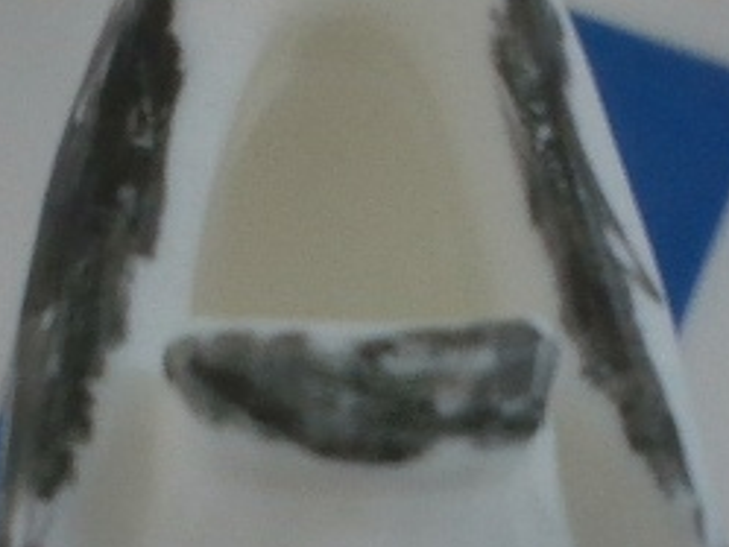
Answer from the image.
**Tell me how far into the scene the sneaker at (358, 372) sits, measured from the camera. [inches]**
3.8 inches.

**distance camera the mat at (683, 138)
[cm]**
22.6 centimeters.

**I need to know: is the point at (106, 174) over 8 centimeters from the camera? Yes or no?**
Yes.

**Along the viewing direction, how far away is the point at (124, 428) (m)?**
0.104 meters.

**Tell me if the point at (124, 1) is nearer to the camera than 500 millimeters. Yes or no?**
Yes.

